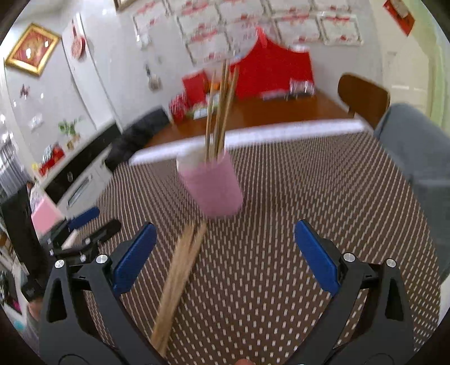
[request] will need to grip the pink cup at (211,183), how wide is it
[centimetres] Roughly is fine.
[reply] 8cm
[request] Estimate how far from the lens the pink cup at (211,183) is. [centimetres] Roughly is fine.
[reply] 24cm
